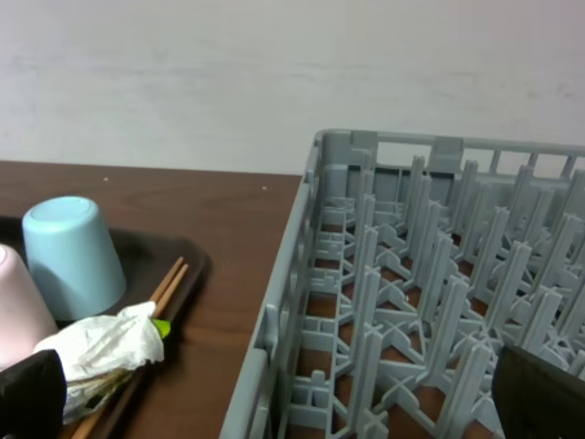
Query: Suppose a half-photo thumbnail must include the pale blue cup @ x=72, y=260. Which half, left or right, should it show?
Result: Left.
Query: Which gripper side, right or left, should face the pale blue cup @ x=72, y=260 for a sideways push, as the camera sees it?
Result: Left.
